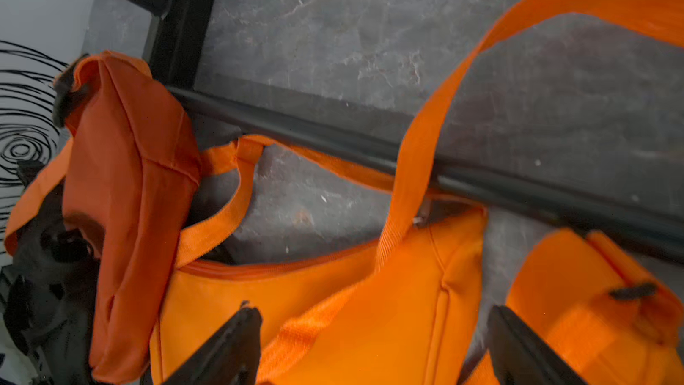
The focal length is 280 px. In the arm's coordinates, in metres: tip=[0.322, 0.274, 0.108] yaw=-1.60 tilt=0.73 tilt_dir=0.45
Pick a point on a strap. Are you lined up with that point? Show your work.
Strap: pixel (53, 174)
Where the gripper would land if it went straight down: (424, 279)
Gap right in the picture: about -0.425 m
Gap up in the picture: about 0.072 m
Picture right, in the arm's axes = (cos(yaw), sin(yaw)) = (cos(-1.60), sin(-1.60)) = (-0.029, -1.000)
Picture up, in the arm's axes = (-sin(yaw), cos(yaw)) = (1.000, -0.029)
Move = gap right * picture right + gap up * picture up = -0.425 * (-0.029, -1.000) + 0.072 * (1.000, -0.029) = (0.084, 0.423) m
Target = tip + move = (0.322, 0.274) + (0.084, 0.423) = (0.406, 0.697) m
Length of the move = sqrt(0.084^2 + 0.423^2) = 0.431 m
Lined up (within 0.02 m)? 0.431 >= 0.02, so no
